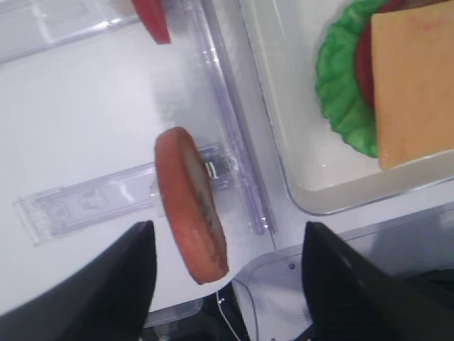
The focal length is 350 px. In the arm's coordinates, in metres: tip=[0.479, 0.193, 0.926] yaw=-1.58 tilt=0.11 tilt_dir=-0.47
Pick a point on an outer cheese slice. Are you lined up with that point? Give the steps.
Outer cheese slice: pixel (412, 39)
Going straight down, the gripper lands at: (217, 139)
Offset right in the picture ≈ 0.108 m
Offset up in the picture ≈ 0.068 m
Picture right, in the arm's axes = (cos(yaw), sin(yaw)) = (cos(-1.58), sin(-1.58)) = (-0.009, -1.000)
Picture up, in the arm's axes = (-sin(yaw), cos(yaw)) = (1.000, -0.009)
Move = offset right · picture right + offset up · picture up = 0.108 · (-0.009, -1.000) + 0.068 · (1.000, -0.009) = (0.067, -0.109) m
New position = tip + move = (0.479, 0.193) + (0.067, -0.109) = (0.546, 0.084) m
Length of the move = √(0.067² + (-0.109)²) = 0.128 m
Lined up (within 0.02 m)? 0.128 ≥ 0.02, so no
